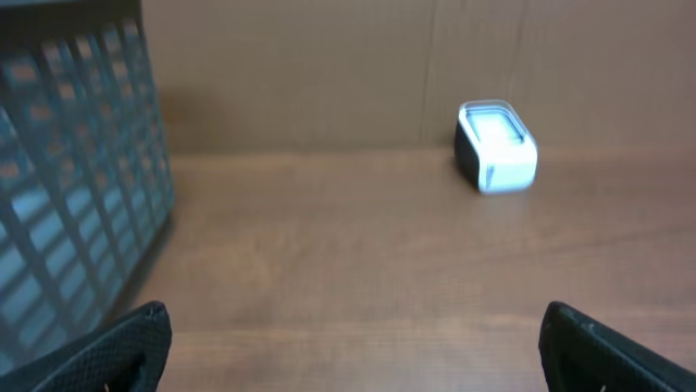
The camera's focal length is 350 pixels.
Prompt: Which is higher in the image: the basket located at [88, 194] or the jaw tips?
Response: the basket located at [88, 194]

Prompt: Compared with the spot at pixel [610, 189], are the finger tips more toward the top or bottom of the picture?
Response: bottom

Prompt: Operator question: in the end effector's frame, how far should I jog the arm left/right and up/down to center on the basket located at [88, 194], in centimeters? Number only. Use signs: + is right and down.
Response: [-19.7, 4.2]

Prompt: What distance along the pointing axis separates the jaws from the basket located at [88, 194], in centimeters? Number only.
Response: 16.7

